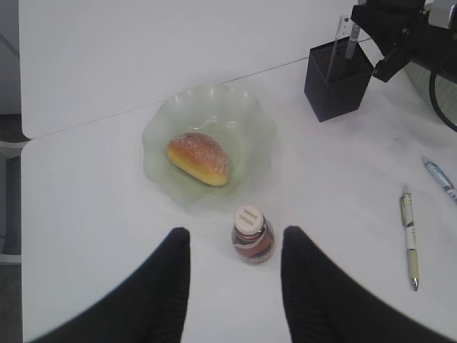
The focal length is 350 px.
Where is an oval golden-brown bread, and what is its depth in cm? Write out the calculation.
Position in the image: (194, 151)
Edges: (173, 139), (228, 172)
Size in the image = √((228 - 173)² + (172 - 139)²) = 64 px
Actual size ≈ 10.5 cm
Distance from the camera = focal length × actual size / size in the image = 350 × 10.5 / 64 = 57.4 cm
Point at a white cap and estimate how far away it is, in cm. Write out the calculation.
Position in the image: (248, 217)
Edges: (234, 220), (263, 220)
Size in the image = 263 - 234 = 29 px
Actual size ≈ 3.1 cm
Distance from the camera = focal length × actual size / size in the image = 350 × 3.1 / 29 = 37.4 cm
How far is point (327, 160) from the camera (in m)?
0.580
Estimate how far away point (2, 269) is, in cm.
134.2
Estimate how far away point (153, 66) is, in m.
0.712
